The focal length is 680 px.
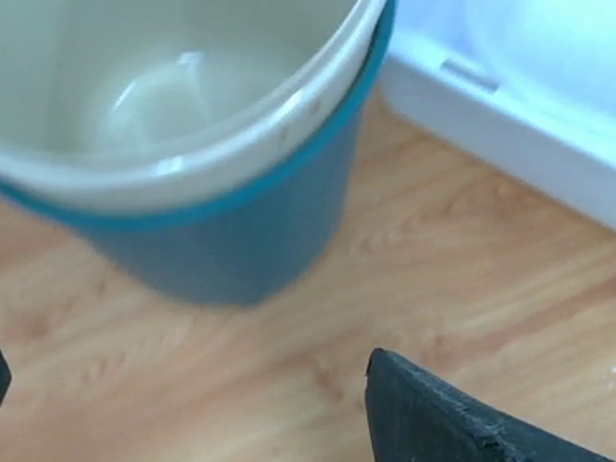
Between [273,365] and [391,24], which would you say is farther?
[273,365]

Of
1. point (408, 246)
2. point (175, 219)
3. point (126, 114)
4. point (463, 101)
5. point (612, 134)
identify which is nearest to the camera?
point (175, 219)

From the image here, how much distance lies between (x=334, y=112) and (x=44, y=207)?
0.138 m

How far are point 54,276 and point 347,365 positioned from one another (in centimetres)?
26.7

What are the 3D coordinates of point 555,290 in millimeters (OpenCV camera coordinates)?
(187, 48, 564)

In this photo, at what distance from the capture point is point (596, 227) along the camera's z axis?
0.580m

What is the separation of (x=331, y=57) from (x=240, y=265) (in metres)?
0.180

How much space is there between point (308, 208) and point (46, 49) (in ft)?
0.667

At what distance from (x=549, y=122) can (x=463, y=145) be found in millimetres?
134

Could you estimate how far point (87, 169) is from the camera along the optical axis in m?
0.262

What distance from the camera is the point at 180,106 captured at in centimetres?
53.3

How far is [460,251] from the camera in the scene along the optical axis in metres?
0.578

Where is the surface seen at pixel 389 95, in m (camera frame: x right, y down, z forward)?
(0.063, -0.109, 0.582)

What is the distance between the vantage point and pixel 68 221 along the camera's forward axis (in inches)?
11.87

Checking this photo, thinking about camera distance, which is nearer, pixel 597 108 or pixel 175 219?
pixel 175 219

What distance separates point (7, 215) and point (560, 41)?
510 millimetres

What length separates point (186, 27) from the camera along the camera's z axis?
511 millimetres

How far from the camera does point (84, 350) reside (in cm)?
55.8

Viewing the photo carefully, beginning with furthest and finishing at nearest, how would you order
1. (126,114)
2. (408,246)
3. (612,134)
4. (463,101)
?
(408,246)
(126,114)
(463,101)
(612,134)

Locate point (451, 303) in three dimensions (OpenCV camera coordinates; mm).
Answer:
(110, 58, 563)

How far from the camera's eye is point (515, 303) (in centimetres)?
56.1

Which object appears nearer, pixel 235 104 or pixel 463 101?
pixel 463 101

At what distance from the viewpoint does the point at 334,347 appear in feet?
1.814
